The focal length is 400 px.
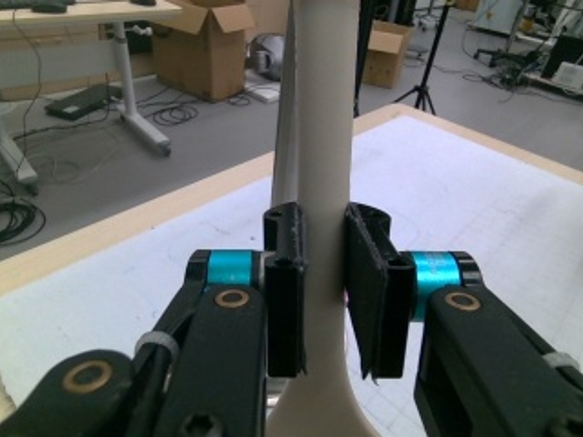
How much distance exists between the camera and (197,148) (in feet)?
6.314

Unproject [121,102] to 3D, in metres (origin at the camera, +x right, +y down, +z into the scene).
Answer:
(-0.949, -0.644, 2.178)

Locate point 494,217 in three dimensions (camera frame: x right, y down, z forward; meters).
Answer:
(0.289, -0.001, 0.566)

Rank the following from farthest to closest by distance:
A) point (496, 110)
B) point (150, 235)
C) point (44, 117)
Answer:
point (496, 110) → point (44, 117) → point (150, 235)

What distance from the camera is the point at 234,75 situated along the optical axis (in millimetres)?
2409

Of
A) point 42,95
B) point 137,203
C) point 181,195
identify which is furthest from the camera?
point 42,95

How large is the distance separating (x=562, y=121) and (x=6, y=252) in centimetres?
326.1

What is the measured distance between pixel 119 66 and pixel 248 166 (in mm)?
1578

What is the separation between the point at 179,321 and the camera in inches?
2.74

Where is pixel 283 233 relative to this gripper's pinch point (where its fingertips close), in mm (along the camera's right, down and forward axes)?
(-9, -4, -27)

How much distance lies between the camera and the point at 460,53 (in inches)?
151.73

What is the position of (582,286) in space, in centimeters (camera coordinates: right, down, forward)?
(34.4, 8.1, 47.0)

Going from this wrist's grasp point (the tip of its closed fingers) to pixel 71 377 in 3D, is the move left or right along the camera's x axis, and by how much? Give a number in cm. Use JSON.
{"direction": "left", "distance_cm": 3.8}

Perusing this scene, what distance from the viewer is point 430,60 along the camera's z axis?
1789 millimetres

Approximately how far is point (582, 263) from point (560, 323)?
0.131 m

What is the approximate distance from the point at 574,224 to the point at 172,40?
91.62 inches

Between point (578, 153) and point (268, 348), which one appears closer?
point (268, 348)

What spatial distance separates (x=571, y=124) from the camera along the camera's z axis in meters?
2.697

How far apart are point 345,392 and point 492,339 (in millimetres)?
58

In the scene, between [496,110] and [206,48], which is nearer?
[206,48]

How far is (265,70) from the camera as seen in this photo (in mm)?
2590

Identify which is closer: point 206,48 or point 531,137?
point 206,48

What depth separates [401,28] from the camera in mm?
2853

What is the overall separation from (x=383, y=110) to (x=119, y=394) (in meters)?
0.913

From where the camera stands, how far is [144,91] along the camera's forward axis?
2405 millimetres

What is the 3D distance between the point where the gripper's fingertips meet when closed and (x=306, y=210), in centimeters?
1.8

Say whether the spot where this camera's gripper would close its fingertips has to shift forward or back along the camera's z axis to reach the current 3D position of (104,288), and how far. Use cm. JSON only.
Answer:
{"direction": "forward", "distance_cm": 28.4}
